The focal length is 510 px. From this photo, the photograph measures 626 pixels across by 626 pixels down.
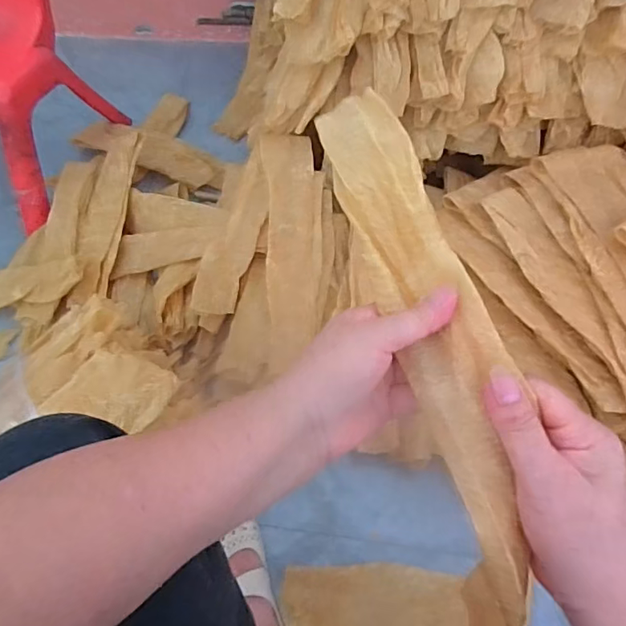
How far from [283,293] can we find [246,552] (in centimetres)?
34.3

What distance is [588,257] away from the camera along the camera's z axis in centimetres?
68.3

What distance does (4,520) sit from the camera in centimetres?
22.4

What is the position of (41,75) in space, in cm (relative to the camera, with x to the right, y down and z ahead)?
(-45.9, -40.2, 79.7)

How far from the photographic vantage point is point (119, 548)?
234mm

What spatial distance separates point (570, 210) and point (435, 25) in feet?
1.028

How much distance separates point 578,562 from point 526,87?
0.659 metres

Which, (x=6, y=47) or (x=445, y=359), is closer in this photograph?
(x=445, y=359)

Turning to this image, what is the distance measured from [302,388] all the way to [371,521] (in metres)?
0.530

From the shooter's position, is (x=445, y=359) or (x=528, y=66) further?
(x=528, y=66)

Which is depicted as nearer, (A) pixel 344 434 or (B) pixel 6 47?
(A) pixel 344 434

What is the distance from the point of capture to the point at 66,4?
46.86 inches

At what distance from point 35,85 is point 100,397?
57.4cm

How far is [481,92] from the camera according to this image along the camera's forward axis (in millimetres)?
729

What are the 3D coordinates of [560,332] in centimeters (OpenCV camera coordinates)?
(30.5, 2.2, 67.9)

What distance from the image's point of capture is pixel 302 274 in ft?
2.494

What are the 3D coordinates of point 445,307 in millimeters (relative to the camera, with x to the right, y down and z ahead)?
(77, -4, 315)

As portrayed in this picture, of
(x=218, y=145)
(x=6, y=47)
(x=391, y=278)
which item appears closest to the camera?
(x=391, y=278)

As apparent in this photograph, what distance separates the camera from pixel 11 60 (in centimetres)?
81.0

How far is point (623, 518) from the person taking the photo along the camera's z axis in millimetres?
271

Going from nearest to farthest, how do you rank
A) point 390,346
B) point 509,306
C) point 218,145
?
point 390,346 → point 509,306 → point 218,145

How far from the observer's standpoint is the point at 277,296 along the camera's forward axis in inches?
28.96

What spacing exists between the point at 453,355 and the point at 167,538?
18.6 centimetres
